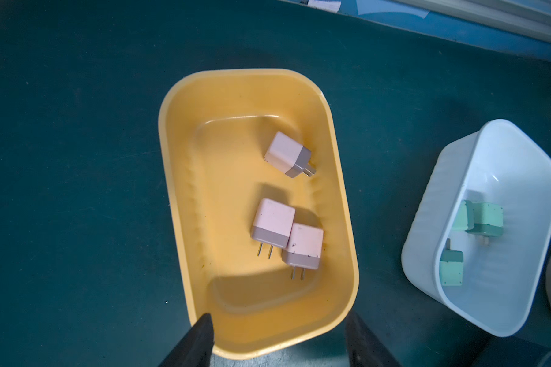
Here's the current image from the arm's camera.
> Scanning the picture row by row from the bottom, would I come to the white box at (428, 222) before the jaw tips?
no
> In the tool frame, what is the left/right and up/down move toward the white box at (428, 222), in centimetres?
19.1 cm to the right, 6.3 cm down
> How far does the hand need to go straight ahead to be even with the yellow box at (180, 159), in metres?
0.130 m
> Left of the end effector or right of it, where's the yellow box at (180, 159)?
left
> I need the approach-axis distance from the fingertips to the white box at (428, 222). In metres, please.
0.157 m
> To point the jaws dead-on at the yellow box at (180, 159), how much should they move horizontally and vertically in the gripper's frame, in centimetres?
9.7 cm to the left, 2.5 cm up
